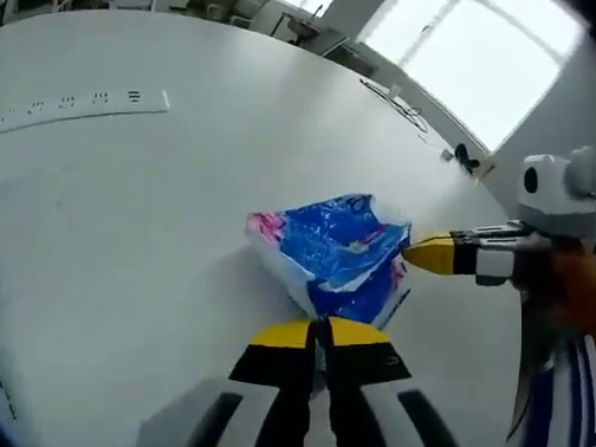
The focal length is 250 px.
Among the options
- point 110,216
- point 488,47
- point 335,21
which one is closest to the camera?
point 110,216

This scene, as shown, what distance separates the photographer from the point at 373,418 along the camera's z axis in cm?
4.8

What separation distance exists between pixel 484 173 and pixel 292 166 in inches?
52.25

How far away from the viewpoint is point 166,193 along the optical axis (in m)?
0.166

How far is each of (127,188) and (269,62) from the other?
49.7 centimetres

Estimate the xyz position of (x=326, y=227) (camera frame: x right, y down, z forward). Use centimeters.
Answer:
(2.0, 0.3, 17.1)

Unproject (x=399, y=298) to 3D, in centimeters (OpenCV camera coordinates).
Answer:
(9.5, 7.3, 21.6)

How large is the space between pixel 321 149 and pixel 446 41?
7.306ft

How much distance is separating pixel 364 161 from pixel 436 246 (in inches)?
9.25

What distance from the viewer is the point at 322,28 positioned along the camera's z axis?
7.119 ft

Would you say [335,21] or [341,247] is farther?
[335,21]

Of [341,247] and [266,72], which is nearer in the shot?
[341,247]

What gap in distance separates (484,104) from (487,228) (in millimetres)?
2042

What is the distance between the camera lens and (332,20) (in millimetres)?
2050

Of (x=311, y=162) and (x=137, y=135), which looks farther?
(x=311, y=162)

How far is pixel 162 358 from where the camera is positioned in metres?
0.103

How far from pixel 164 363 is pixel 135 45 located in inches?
18.04

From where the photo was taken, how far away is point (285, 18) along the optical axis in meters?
2.130

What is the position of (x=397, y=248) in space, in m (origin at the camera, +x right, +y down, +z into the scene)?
(0.077, 0.020, 0.181)

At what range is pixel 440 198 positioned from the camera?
48.4cm

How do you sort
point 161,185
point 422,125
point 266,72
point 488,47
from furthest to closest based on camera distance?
1. point 488,47
2. point 422,125
3. point 266,72
4. point 161,185

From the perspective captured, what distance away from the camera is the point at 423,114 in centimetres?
177.0

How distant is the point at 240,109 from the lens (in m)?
0.292
